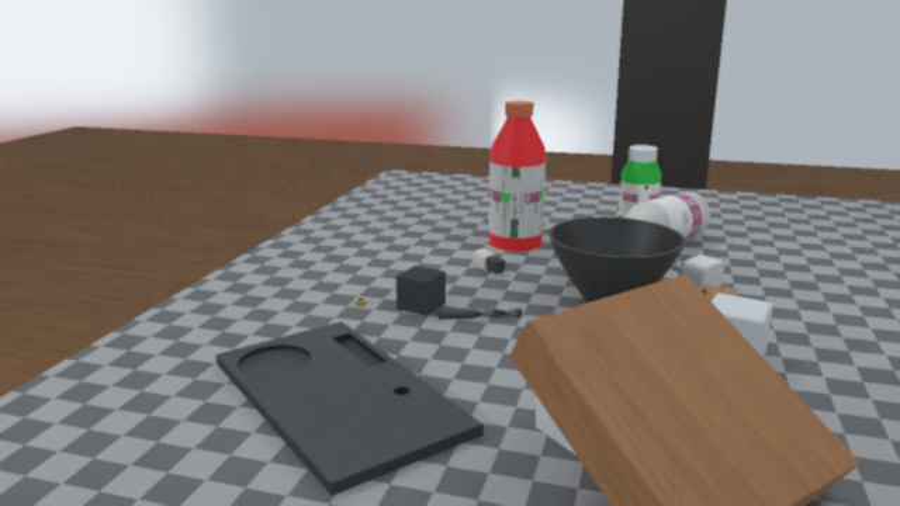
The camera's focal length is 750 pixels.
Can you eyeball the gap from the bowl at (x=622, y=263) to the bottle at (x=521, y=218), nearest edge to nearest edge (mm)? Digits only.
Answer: 91
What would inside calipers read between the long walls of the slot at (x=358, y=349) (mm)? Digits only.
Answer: 16
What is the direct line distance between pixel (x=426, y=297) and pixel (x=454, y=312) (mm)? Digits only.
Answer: 27
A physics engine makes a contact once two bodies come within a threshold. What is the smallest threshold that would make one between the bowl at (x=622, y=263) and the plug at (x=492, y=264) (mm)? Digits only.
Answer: 65
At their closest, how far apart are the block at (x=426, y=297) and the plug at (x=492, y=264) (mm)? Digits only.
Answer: 80
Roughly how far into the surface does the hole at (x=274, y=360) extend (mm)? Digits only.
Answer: 4
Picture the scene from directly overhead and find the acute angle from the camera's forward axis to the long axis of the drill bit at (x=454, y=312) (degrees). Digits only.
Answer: 87
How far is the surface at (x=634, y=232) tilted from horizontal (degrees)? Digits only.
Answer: 67
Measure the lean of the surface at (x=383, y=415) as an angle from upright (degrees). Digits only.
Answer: 90
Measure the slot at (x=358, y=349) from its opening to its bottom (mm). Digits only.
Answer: 6
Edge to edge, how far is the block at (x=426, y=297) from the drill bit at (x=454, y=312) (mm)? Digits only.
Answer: 9
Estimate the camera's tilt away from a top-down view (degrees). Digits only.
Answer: 71
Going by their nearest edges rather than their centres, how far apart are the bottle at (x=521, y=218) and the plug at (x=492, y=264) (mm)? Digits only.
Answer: 47
